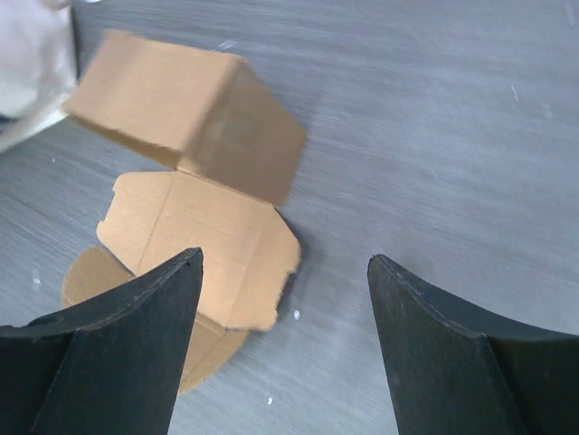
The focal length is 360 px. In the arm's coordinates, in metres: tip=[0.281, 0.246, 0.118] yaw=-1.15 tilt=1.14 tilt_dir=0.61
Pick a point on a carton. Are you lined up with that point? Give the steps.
Carton: at (192, 109)
Where the gripper would land if lowered straight down: (343, 275)
Gap right in the image ≈ -0.047 m
Gap up in the image ≈ 0.076 m
Image right, in the arm's axes = (cos(yaw), sin(yaw)) = (cos(-1.15), sin(-1.15)) = (0.408, -0.913)
Image up, in the arm's axes = (-sin(yaw), cos(yaw)) = (0.913, 0.408)
Move = gap right × image right + gap up × image up = -0.047 × (0.408, -0.913) + 0.076 × (0.913, 0.408) = (0.050, 0.074) m
New position = tip + move = (0.281, 0.246) + (0.050, 0.074) = (0.331, 0.320) m
Length of the move = √(0.050² + 0.074²) = 0.089 m
Lined up (within 0.02 m)? 0.089 ≥ 0.02, so no
